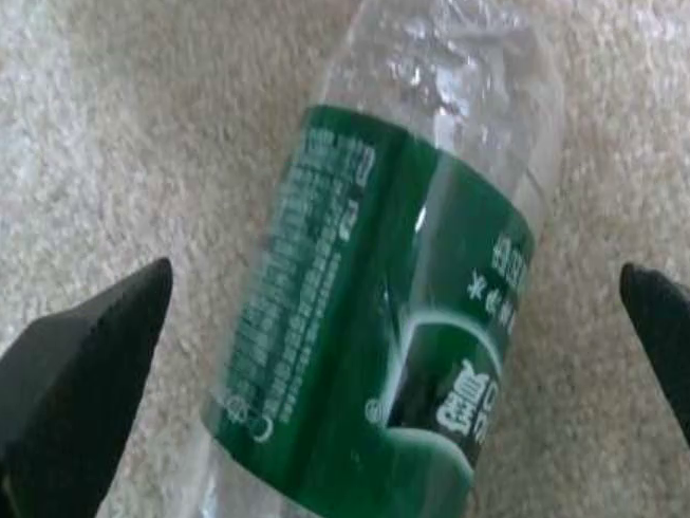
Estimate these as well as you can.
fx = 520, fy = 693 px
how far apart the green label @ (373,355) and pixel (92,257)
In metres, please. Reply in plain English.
0.118 metres or so.
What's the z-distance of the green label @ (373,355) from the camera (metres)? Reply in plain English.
Depth: 0.092 metres.
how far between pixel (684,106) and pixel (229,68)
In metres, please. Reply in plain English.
Straight line: 0.139 metres.
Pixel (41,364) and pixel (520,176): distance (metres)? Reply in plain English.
~0.088 metres
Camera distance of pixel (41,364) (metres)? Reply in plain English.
Roughly 0.083 metres.
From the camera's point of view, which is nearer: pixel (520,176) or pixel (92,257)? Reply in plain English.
Pixel (520,176) is closer.
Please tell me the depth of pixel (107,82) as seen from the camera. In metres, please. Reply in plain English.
Roughly 0.181 metres.
